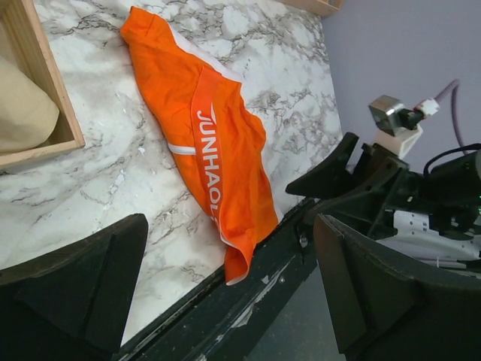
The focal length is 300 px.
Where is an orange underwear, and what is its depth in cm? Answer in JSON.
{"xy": [218, 143], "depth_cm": 34.8}
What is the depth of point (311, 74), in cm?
67.7
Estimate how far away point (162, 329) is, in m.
0.32
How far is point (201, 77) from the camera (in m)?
0.35
